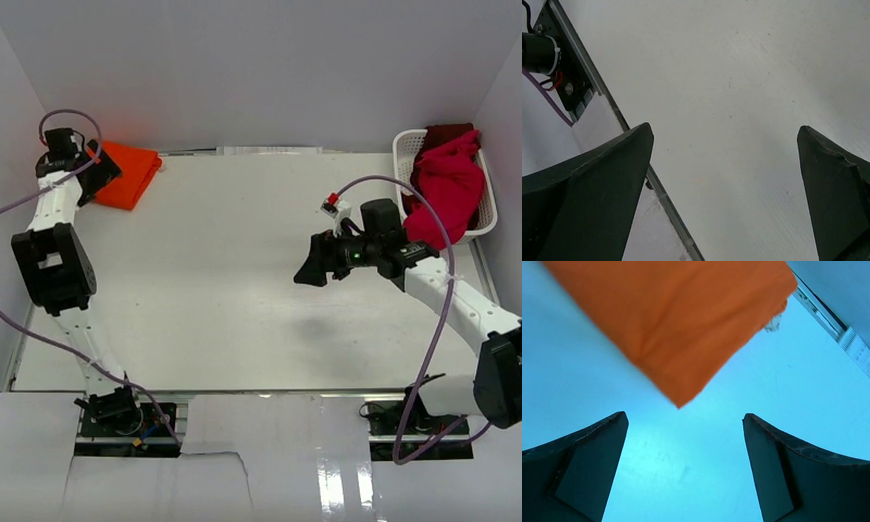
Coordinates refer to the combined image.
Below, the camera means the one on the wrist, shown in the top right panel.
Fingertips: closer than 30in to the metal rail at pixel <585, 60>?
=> Yep.
